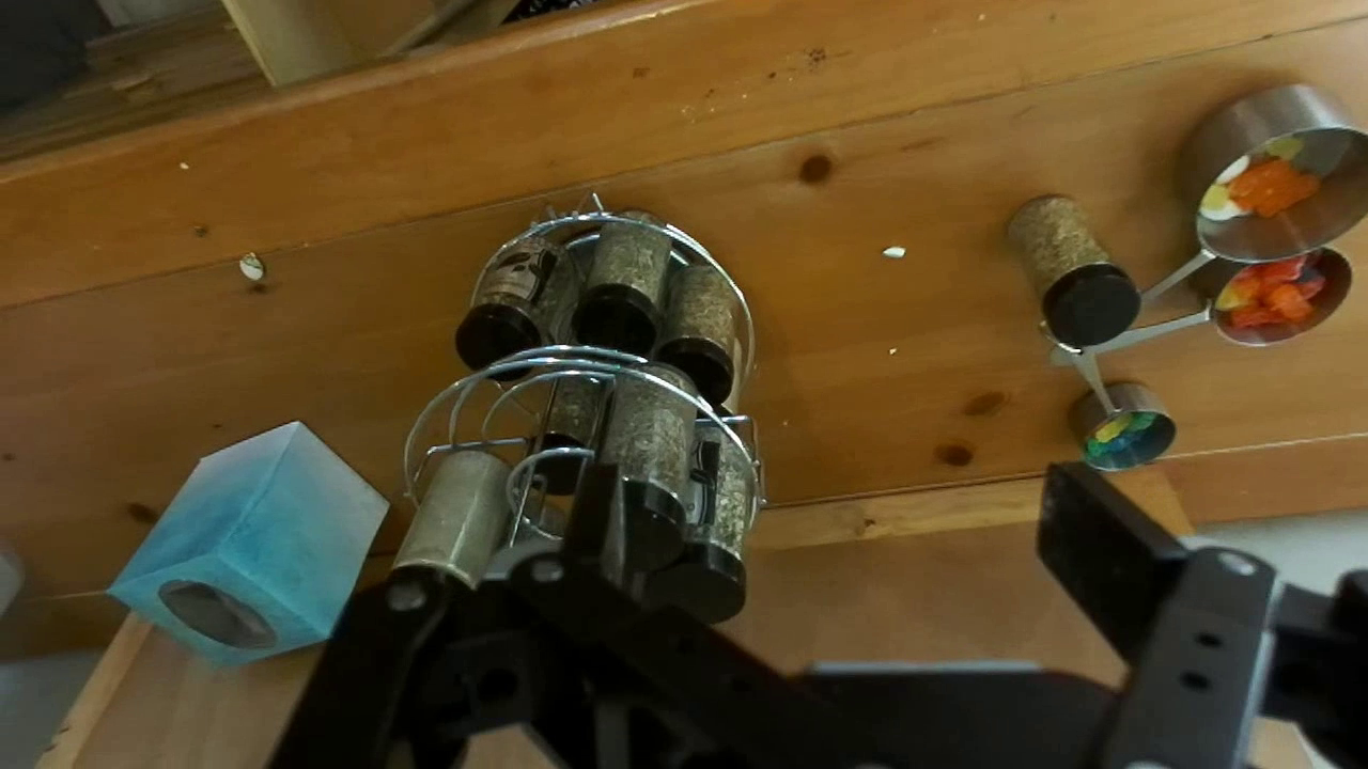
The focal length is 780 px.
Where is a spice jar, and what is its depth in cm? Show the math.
Location: (1085, 289)
Opposite edges: (1037, 292), (1102, 248)
Apparent size = √((1102 − 1037)² + (292 − 248)²) = 78 px
Real size ≈ 3.9 cm
Distance from the camera = focal length × real size ÷ apparent size = 780 × 3.9 ÷ 78 = 39.0 cm
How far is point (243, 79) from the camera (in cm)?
72.0
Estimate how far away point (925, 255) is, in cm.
48.7
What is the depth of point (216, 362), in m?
0.58
